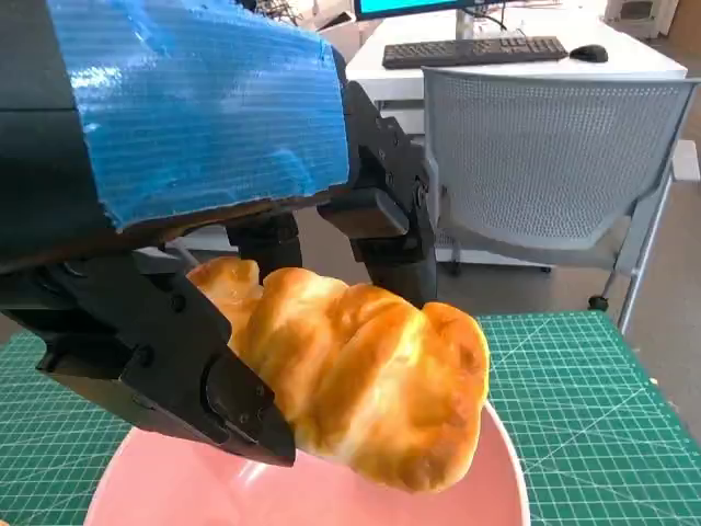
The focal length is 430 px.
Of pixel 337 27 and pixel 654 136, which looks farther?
pixel 337 27

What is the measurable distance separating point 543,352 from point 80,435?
1.259 ft

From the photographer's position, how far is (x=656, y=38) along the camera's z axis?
11.707ft

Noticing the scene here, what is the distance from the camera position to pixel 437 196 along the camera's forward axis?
3.438 ft

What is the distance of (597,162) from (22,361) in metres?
0.93

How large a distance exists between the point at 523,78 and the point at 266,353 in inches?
31.73

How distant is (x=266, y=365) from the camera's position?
0.356 feet

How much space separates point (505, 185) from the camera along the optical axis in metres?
0.91

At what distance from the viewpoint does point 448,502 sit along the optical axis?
0.771 feet

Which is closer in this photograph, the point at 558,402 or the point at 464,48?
the point at 558,402

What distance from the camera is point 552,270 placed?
60.93 inches

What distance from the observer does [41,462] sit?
315mm

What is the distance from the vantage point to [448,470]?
0.328ft

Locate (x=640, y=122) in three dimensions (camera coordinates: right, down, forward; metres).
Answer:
(0.503, -0.248, 0.734)

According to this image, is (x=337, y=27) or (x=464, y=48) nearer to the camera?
(x=464, y=48)

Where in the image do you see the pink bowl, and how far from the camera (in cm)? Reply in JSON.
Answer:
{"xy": [498, 461], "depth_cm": 20.6}

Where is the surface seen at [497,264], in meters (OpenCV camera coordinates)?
(0.553, -0.004, 1.594)

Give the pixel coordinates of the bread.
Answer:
[351,374]

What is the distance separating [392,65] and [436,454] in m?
1.06
